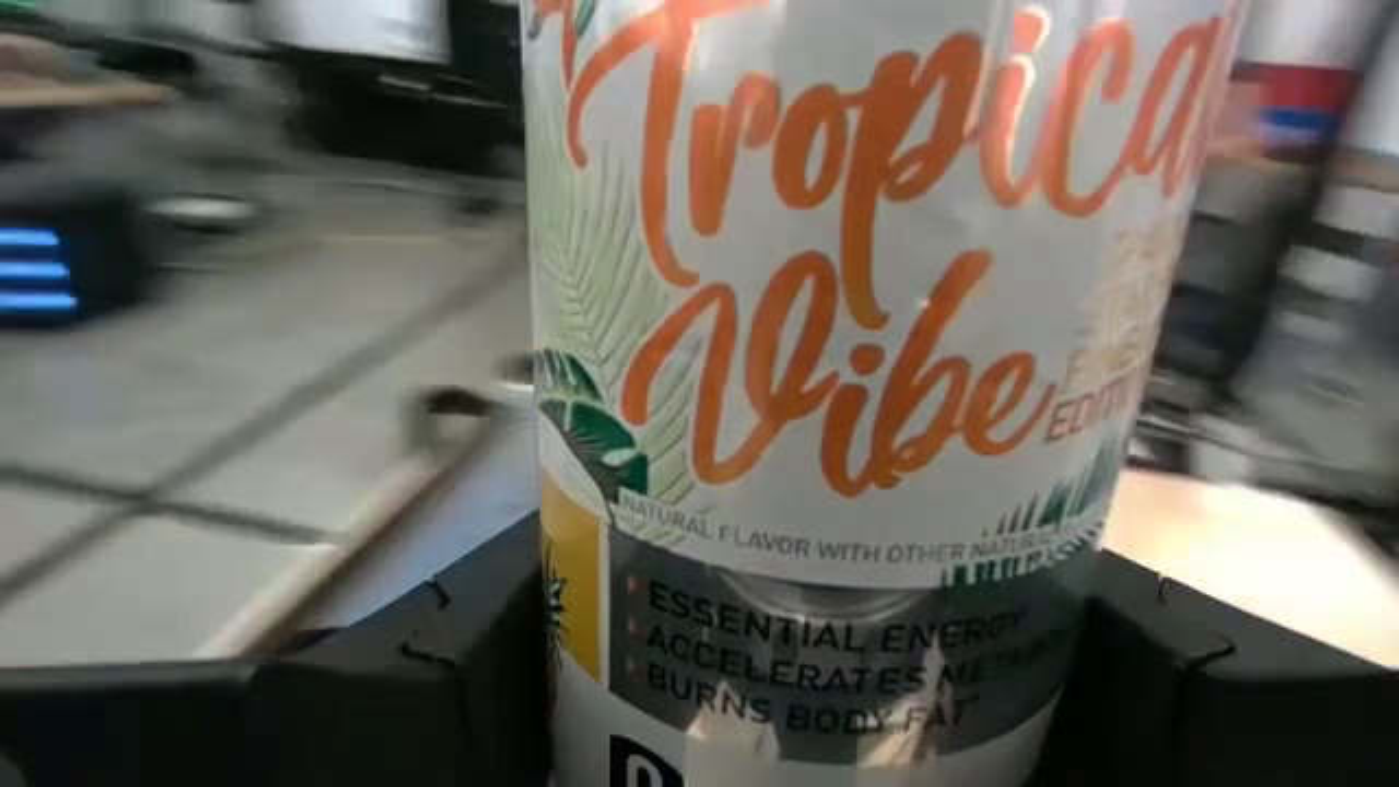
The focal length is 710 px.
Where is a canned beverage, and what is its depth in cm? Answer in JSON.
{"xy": [862, 189], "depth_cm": 4.9}
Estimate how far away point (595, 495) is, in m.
0.062
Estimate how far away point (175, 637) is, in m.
1.416
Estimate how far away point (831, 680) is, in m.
0.058
